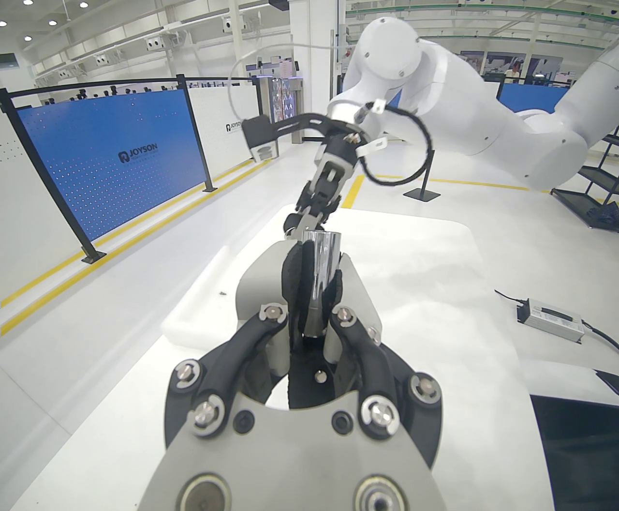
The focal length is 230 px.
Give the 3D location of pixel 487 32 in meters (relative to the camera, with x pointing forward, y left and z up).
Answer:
(3.923, -3.706, 4.392)

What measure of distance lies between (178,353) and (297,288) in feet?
1.255

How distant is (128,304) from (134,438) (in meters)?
1.336

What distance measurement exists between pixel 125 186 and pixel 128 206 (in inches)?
6.94

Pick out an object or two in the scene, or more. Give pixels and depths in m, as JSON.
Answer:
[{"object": "lock", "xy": [321, 257], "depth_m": 0.106}]

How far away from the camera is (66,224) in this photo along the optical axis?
168.5cm

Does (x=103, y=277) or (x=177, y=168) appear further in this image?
(x=177, y=168)

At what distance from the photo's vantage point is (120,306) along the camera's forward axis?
1354 millimetres

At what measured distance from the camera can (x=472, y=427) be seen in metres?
0.283

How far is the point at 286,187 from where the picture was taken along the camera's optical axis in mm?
2823

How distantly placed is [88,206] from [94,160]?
35.4 cm

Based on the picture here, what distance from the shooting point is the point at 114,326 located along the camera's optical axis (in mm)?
1232

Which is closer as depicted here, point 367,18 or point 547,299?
point 547,299

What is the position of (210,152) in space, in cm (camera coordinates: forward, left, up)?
(280.3, 105.1, 132.3)

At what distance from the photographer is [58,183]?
150.1cm

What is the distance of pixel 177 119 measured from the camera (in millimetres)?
2255

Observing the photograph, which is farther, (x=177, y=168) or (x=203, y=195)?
(x=203, y=195)

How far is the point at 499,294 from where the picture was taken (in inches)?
50.79
